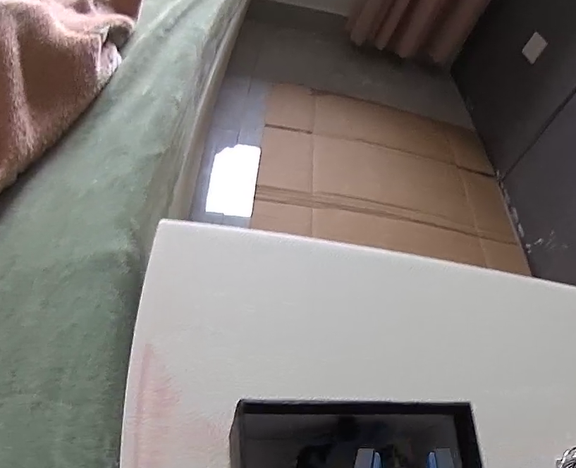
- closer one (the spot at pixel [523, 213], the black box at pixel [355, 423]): black box at pixel [355, 423]
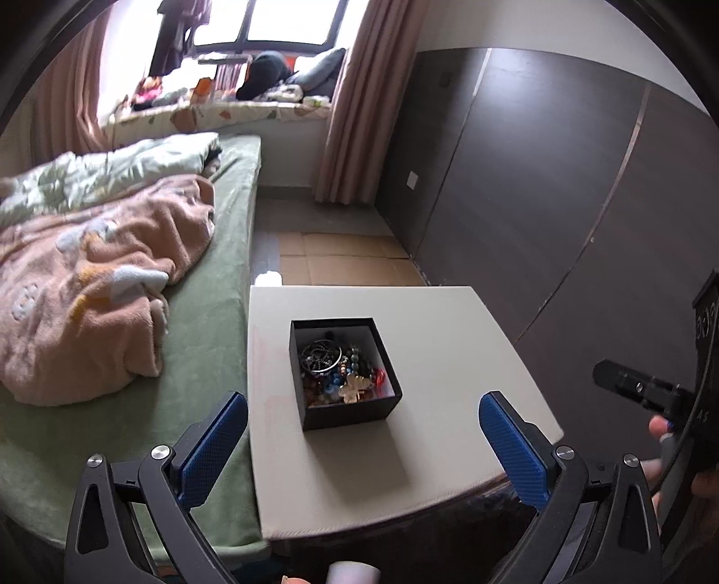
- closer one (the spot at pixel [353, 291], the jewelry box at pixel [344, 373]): jewelry box at pixel [344, 373]
